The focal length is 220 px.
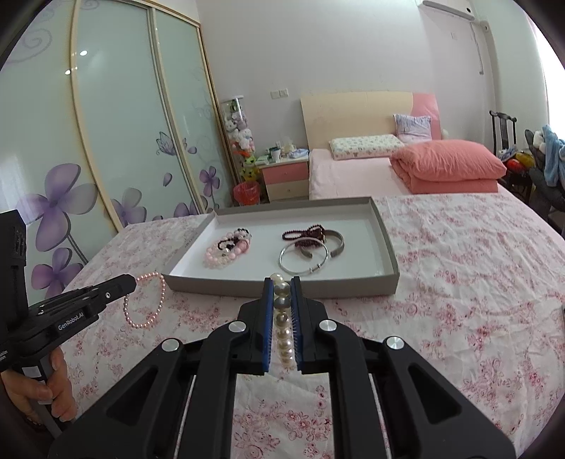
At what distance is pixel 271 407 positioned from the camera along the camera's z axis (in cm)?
14.6

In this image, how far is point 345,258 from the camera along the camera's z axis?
0.981 ft

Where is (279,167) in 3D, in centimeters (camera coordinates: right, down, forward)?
(-2.5, -57.3, 197.2)

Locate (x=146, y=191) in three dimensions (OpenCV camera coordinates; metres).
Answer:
(-0.841, -0.233, 1.145)

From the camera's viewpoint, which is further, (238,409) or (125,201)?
(125,201)

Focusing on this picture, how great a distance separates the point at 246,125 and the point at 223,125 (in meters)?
0.35

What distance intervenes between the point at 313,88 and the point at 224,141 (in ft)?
3.60

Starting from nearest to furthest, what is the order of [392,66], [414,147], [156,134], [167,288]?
1. [167,288]
2. [414,147]
3. [156,134]
4. [392,66]

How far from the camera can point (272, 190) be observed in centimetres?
210.7

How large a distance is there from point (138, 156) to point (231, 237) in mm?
1140

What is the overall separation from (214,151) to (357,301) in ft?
6.90

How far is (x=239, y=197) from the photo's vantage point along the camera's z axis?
2.07 metres

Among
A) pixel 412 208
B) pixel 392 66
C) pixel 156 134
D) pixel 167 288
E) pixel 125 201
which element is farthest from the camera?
pixel 392 66

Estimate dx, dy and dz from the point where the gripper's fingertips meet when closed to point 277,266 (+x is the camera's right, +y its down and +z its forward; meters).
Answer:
(-0.008, 0.017, 0.187)

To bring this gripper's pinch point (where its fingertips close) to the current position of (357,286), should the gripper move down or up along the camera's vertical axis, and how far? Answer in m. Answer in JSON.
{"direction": "down", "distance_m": 0.026}

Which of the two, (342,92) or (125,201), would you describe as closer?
(125,201)

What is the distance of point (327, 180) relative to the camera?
1.39 m

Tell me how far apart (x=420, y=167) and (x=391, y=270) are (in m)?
0.97

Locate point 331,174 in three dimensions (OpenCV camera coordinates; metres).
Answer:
(0.342, -0.382, 1.467)

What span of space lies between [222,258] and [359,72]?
2.26 meters

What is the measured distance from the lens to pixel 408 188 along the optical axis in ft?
3.63

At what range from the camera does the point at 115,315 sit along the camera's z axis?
266 mm

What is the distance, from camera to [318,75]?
1.75 metres

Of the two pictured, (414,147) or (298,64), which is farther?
(298,64)

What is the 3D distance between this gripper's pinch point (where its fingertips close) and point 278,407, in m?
0.12

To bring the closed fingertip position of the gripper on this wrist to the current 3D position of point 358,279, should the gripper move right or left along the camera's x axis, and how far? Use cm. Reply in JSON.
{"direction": "right", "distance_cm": 8.1}

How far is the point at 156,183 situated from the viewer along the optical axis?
1239 millimetres
